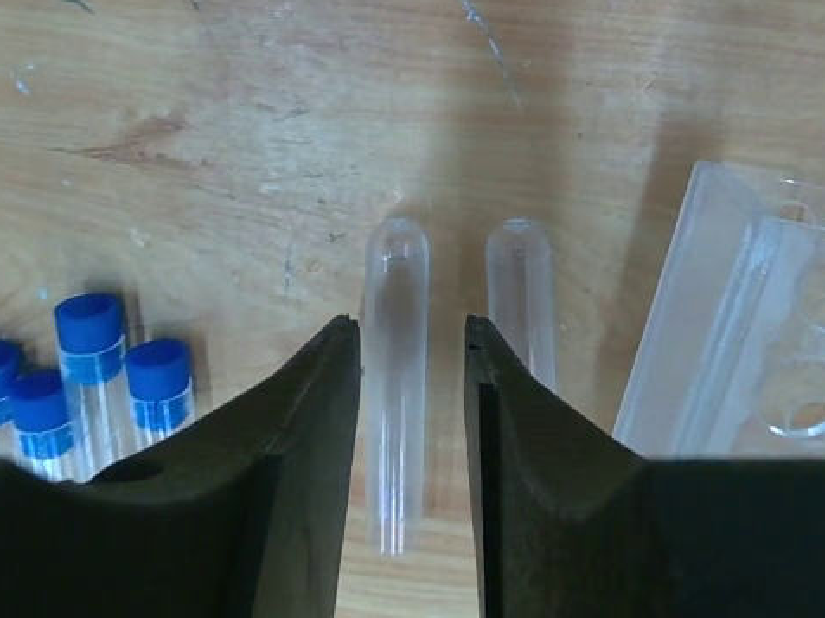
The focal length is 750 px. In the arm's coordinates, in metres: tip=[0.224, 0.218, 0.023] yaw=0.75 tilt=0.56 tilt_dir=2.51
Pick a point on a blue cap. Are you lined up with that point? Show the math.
Blue cap: pixel (159, 364)
Spot straight below the gripper: (417, 322)
Gap right in the picture: about -0.054 m
Gap up in the picture: about -0.010 m
Picture right, in the arm's axes = (cos(yaw), sin(yaw)) = (cos(0.75), sin(0.75)) = (0.732, 0.682)
Picture up, in the arm's axes = (-sin(yaw), cos(yaw)) = (-0.682, 0.732)
Move = gap right * picture right + gap up * picture up = -0.054 * (0.732, 0.682) + (-0.010) * (-0.682, 0.732) = (-0.033, -0.044) m
Target = tip + move = (0.224, 0.218) + (-0.033, -0.044) = (0.191, 0.174) m
Distance to move = sqrt((-0.033)^2 + (-0.044)^2) = 0.055 m
Lined up (within 0.02 m)? 0.055 >= 0.02, so no
